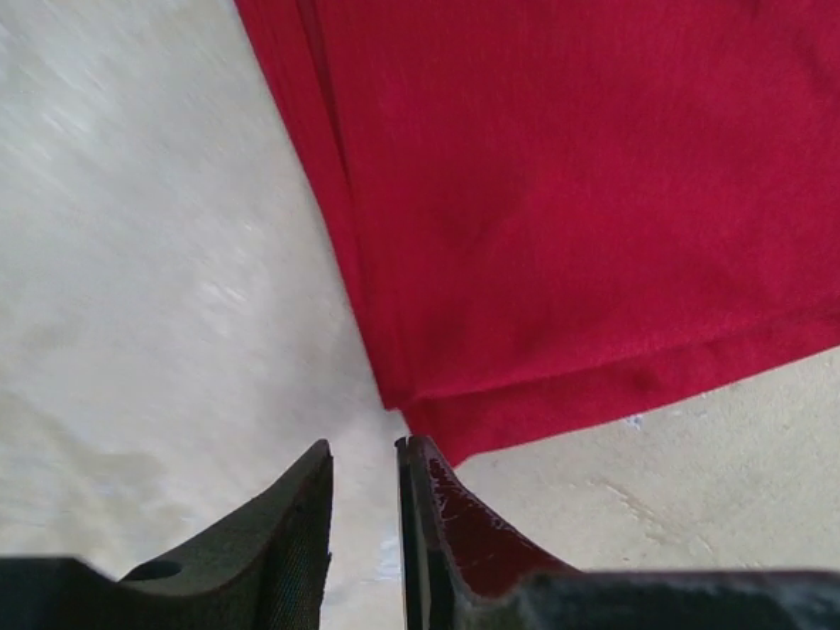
Is the cloth at (654, 192) beyond where the jaws end up after a 2.8 inches advance along their pointing direction? No.
Relative to my gripper, is the cloth at (654, 192) on the left or the right? right
